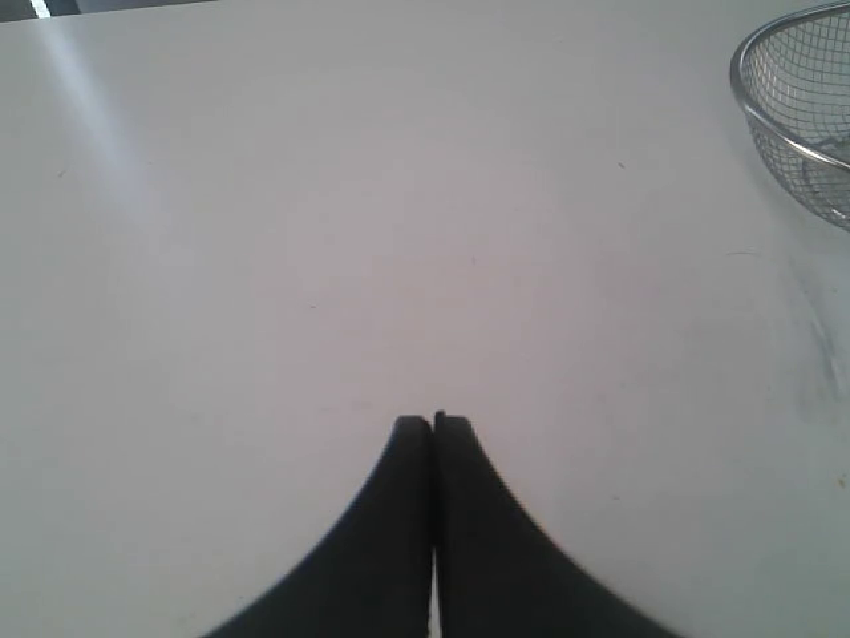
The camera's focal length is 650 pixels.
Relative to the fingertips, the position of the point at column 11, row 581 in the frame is lower.
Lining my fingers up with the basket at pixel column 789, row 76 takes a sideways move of 22.1 centimetres right.
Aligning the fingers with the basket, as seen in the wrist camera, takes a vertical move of 5.3 centimetres up.
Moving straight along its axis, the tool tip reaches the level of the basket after 32.1 centimetres.
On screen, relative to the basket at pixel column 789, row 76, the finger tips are lower.
